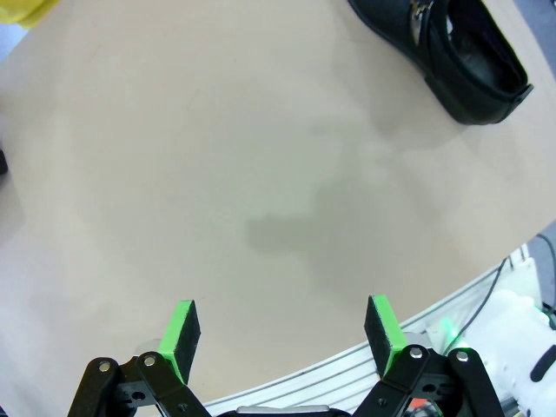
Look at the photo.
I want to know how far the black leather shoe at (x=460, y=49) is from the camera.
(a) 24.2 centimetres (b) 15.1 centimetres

(a) 24.2 centimetres

